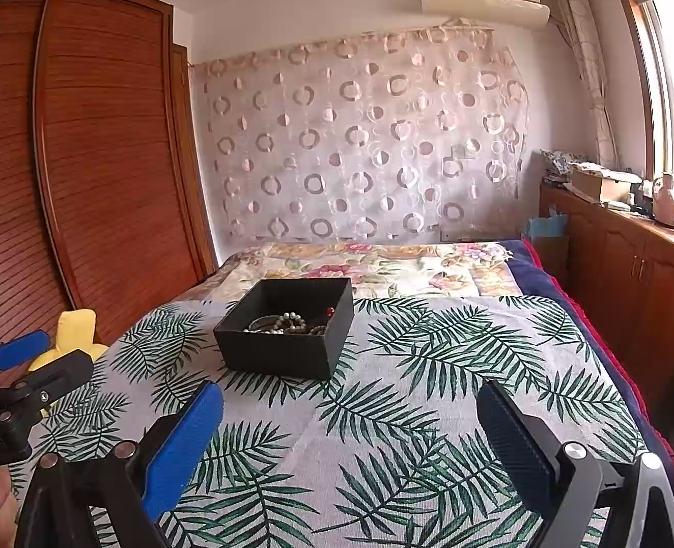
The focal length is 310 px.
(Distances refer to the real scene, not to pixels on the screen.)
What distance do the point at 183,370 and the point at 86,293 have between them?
765 mm

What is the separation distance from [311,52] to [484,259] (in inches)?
69.26

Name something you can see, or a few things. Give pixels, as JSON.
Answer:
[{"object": "wooden wardrobe", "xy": [72, 157]}, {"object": "wooden counter", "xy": [657, 259]}]

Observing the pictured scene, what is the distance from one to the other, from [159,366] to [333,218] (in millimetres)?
1944

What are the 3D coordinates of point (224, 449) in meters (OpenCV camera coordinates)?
(-0.102, 0.153, 0.232)

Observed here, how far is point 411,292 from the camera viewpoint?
3.519 ft

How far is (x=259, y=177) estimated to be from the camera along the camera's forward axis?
218.3cm

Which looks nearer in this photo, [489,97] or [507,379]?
[507,379]

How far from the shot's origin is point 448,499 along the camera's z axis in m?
0.167

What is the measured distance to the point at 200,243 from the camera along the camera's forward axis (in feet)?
4.730

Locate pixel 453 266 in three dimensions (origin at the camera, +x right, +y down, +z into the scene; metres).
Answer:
(0.482, -0.037, 1.236)

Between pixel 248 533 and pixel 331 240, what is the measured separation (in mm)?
2168

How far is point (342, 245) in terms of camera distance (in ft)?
5.114

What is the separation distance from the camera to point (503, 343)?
316mm

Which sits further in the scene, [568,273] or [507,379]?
[568,273]

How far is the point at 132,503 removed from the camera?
0.141ft

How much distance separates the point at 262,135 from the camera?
2056 mm

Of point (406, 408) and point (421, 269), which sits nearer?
point (406, 408)
